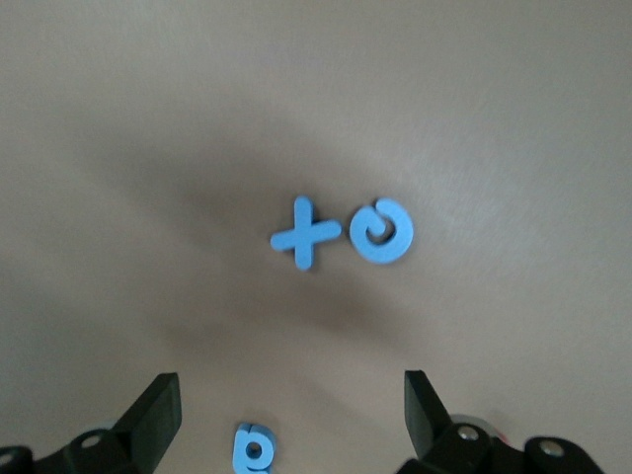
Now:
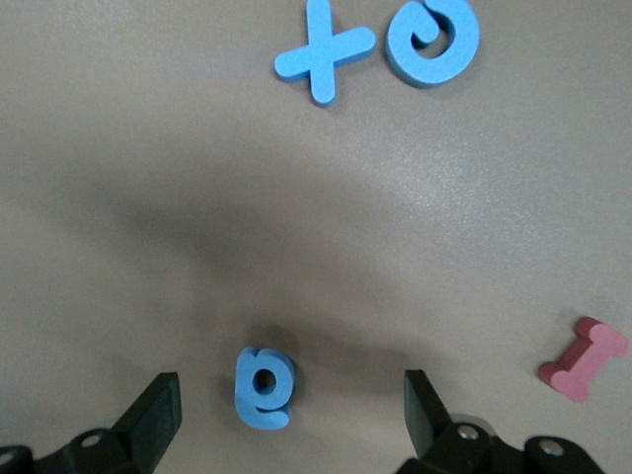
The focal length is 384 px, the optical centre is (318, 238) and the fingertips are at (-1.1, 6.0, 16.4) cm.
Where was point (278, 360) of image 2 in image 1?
[264, 436]
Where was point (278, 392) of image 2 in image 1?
[263, 458]
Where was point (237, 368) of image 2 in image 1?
[235, 439]
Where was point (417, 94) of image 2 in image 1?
[370, 265]
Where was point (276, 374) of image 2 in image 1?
[262, 445]
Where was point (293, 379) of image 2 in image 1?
[274, 448]
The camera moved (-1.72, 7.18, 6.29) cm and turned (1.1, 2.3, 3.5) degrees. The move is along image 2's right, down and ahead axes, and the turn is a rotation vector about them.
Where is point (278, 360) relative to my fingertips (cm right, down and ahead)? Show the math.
Match in image 1: (264, 436)
Lens distortion: small
With the camera's turn undone = (264, 436) rotated by (-1.1, -2.3, -3.5) degrees = (260, 450)
Shift in y = 450 − 360 = 90 px
Pixels from centre = 450 − 238 = 212 px
Depth = (focal length × move down − pixels from centre × move ahead) ÷ shift = (384 × 7.18 − 212 × 6.29) ÷ 90 = (2757.12 − 1333.48) ÷ 90 = 1423.64 ÷ 90 = 15.8 cm
Right of the camera = (x − centre x) × depth ÷ focal length = (278 − 318) × 15.8 ÷ 384 = -1.6 cm
Down from the camera = (y − centre y) × depth ÷ focal length = (360 − 238) × 15.8 ÷ 384 = 5.0 cm
From the fingertips = (right, down, depth) − fingertips = (-1.6, 5.0, 15.8) − (-1.1, 6.0, 16.4) = (-0.5, -1.0, -0.6) cm
Would the fingertips close on that exact spot? yes
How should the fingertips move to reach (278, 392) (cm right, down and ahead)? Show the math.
Match in image 1: (263, 458)
Lens distortion: small
With the camera's turn undone = (263, 458) rotated by (-1.1, -2.3, -3.5) degrees = (260, 473)
Shift in y = 473 − 392 = 81 px
Pixels from centre = 473 − 238 = 235 px
Depth = (focal length × move down − pixels from centre × move ahead) ÷ shift = (384 × 7.18 − 235 × 6.29) ÷ 81 = (2757.12 − 1478.15) ÷ 81 = 1278.97 ÷ 81 = 15.8 cm
Right of the camera = (x − centre x) × depth ÷ focal length = (278 − 318) × 15.8 ÷ 384 = -1.6 cm
Down from the camera = (y − centre y) × depth ÷ focal length = (392 − 238) × 15.8 ÷ 384 = 6.3 cm
From the fingertips = (right, down, depth) − fingertips = (-1.6, 6.3, 15.8) − (-1.1, 6.0, 16.4) = (-0.5, 0.3, -0.6) cm
Would the fingertips close on that exact spot? yes
